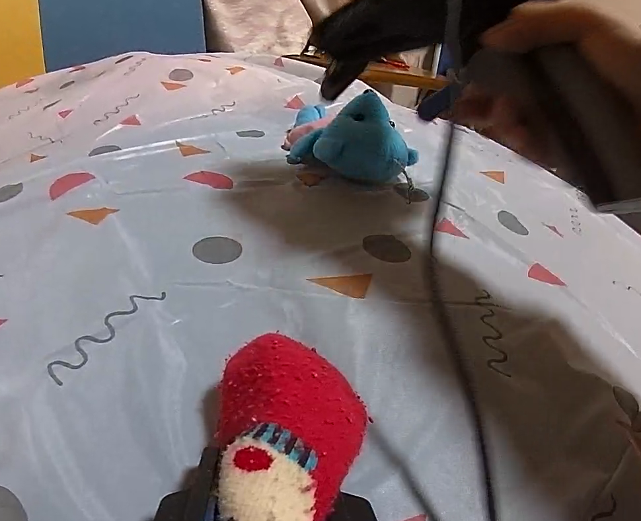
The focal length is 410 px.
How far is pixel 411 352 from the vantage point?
6.72 inches

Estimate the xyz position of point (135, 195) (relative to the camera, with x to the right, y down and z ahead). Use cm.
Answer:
(-12.3, -5.0, 25.7)

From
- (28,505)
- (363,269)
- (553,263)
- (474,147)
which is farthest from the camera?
(474,147)

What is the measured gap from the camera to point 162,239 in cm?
21.8

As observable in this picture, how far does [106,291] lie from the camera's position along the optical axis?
0.573 ft

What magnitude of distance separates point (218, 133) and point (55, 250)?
217 mm

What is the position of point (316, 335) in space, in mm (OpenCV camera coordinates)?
(-2, 32, 171)

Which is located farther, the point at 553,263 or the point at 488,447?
the point at 553,263

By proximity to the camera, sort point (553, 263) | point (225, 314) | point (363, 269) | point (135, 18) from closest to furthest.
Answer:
point (225, 314) → point (363, 269) → point (553, 263) → point (135, 18)

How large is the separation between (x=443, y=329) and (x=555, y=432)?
7.2 cm

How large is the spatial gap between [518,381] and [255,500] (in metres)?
0.140

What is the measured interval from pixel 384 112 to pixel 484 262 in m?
0.137

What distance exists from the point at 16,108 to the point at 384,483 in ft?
2.125

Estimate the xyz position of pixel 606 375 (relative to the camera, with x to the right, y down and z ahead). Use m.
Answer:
(0.163, 0.051, 0.180)

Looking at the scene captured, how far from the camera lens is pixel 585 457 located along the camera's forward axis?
0.436ft

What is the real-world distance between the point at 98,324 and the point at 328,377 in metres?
0.108

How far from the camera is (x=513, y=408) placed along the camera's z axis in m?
0.152

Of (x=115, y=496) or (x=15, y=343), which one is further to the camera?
(x=15, y=343)

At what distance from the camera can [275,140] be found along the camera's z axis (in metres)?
0.378

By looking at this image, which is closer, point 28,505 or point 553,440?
point 28,505

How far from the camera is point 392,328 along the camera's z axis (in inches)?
7.19

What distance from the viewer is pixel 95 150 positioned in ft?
1.057

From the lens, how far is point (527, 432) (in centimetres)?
14.1
